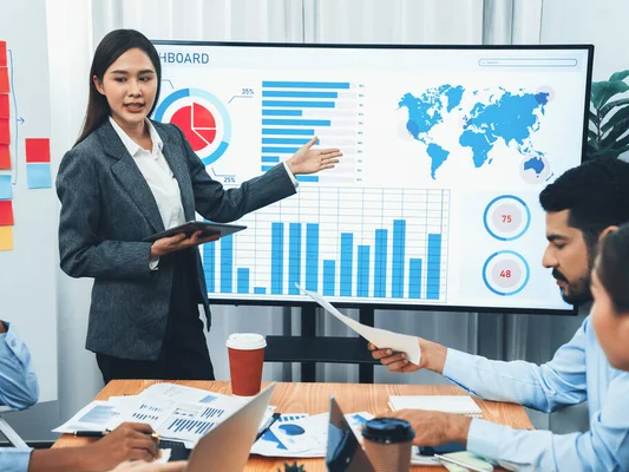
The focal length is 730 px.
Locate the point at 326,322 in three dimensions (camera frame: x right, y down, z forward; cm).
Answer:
(5, 37, 310)

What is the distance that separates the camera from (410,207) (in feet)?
8.79

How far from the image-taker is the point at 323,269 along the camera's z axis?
2725 mm

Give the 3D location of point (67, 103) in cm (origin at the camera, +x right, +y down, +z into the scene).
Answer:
(-102, -55, 298)

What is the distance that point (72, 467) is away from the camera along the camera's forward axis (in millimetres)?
1108

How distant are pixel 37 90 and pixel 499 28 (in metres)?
1.81

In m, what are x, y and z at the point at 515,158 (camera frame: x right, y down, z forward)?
(0.73, -0.28, 2.65)

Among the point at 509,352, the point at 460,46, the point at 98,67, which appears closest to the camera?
the point at 98,67

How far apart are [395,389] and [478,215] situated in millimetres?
1270

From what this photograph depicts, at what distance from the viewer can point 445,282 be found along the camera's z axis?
2713 mm

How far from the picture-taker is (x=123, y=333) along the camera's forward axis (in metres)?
1.98

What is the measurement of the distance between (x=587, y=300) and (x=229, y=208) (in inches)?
46.0

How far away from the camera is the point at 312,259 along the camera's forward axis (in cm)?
272

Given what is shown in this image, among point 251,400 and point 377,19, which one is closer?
point 251,400

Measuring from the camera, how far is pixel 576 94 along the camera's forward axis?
260cm

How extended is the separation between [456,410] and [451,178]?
1.37m

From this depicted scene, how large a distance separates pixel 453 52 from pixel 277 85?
25.4 inches

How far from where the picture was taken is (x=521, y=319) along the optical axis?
3055 mm

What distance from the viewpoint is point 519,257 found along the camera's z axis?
2.70 metres

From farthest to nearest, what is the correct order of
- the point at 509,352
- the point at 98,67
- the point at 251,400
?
the point at 509,352, the point at 98,67, the point at 251,400

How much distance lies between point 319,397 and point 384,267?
1.27 meters

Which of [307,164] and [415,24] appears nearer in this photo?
[307,164]

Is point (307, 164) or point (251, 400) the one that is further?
point (307, 164)
